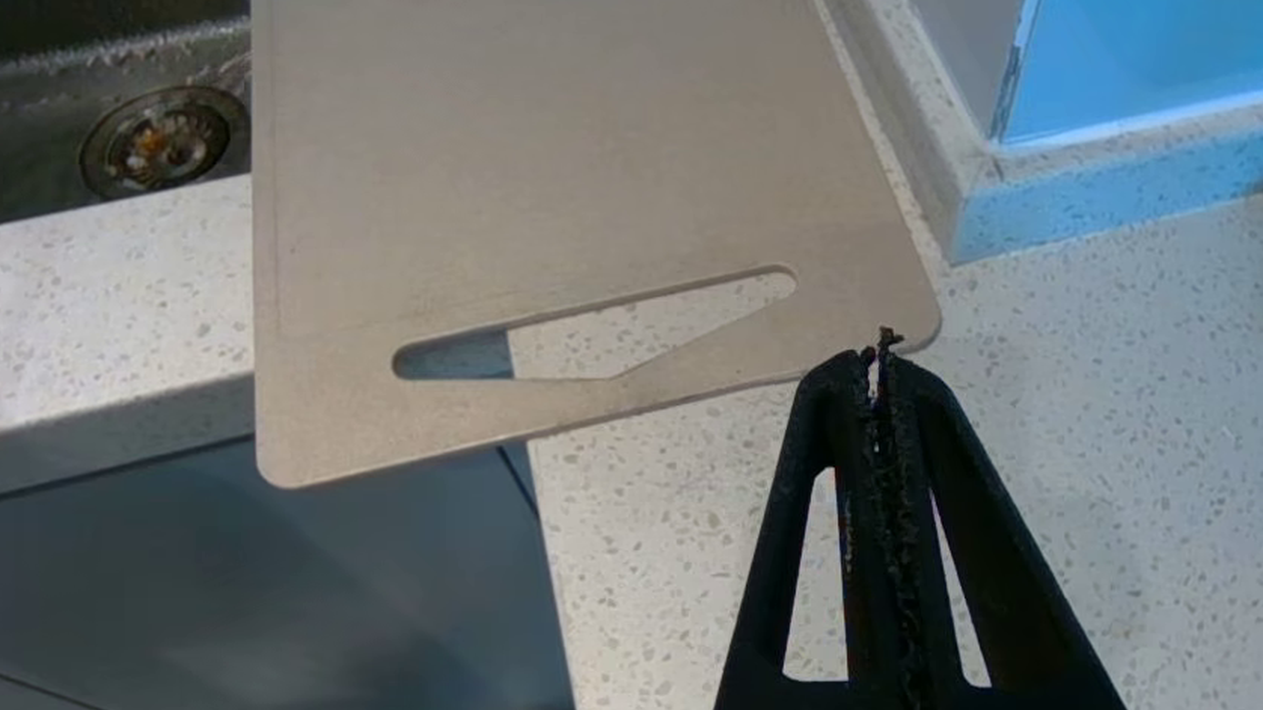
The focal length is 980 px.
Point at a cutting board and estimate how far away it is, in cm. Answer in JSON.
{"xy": [564, 136], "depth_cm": 40.2}
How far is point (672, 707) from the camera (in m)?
0.294
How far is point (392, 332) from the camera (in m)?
0.359
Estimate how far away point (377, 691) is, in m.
0.736
